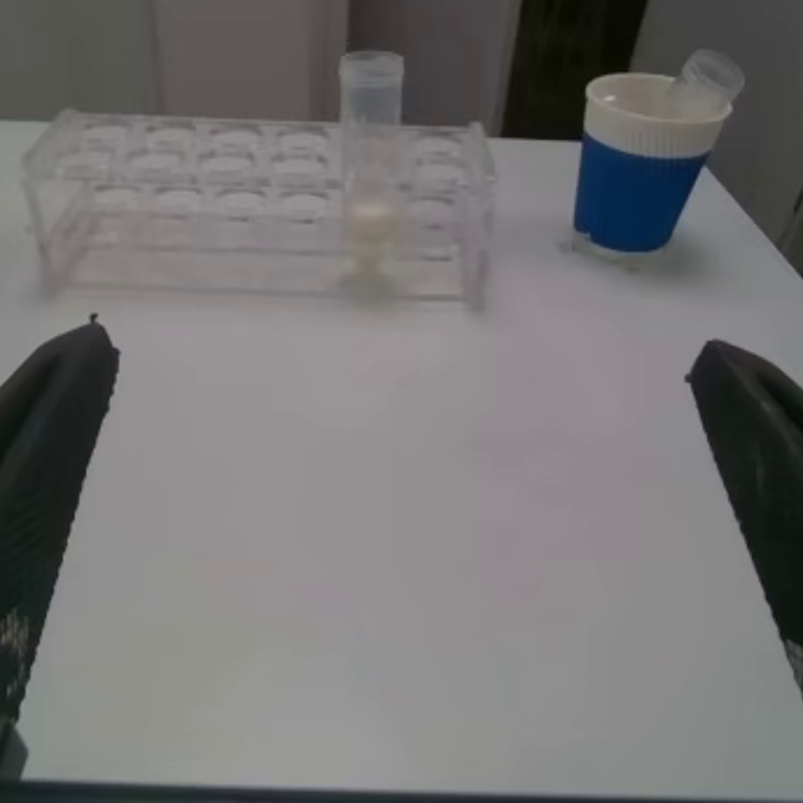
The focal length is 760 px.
10 cm wide hole, the blue-sleeved paper cup pass or not
Yes or no?
Answer:
yes
